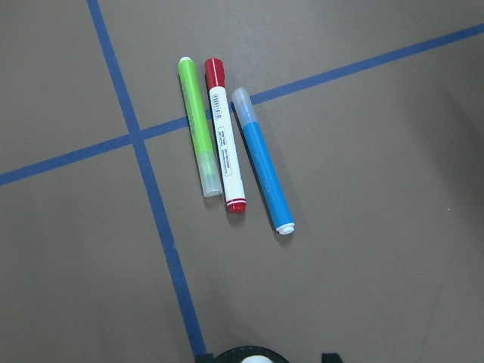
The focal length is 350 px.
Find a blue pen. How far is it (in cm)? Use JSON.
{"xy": [281, 215], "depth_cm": 27.4}
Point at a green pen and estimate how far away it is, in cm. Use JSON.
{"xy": [187, 69], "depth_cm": 31.6}
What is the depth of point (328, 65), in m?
0.335
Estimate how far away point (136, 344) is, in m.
0.253
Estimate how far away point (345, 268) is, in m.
0.274
